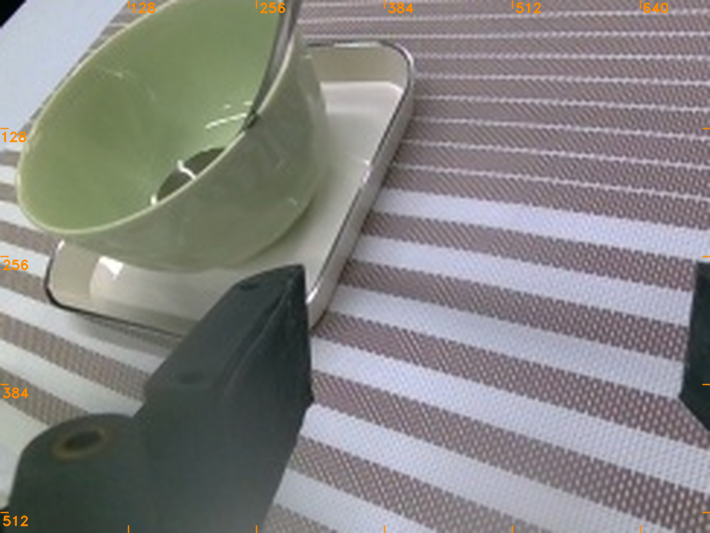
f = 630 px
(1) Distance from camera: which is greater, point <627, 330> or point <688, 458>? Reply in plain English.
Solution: That would be point <627, 330>.
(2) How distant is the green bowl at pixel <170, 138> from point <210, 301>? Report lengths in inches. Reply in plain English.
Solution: Roughly 3.3 in.
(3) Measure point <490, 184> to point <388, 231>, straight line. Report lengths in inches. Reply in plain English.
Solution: About 1.7 in, straight-line.
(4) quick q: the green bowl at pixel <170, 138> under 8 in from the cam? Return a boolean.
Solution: False
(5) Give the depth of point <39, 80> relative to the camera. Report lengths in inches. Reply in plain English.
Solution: Roughly 18.3 in.
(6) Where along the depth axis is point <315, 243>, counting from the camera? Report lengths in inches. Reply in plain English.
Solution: Maybe 10.1 in.
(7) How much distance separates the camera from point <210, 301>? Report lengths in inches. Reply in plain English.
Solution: That's 10.5 in.
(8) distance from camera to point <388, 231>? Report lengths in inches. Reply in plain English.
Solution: Somewhere near 9.7 in.
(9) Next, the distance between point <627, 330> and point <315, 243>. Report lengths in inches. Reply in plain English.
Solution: Looks like 4.9 in.
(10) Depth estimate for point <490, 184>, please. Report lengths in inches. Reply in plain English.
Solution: Roughly 9.3 in.
